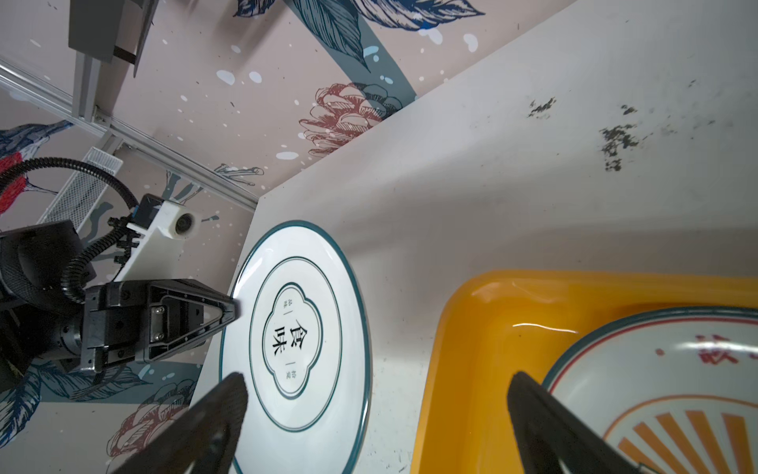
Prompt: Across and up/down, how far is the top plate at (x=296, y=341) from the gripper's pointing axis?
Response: Left by 55mm and down by 60mm

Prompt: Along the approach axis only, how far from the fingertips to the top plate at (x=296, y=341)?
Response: About 74mm

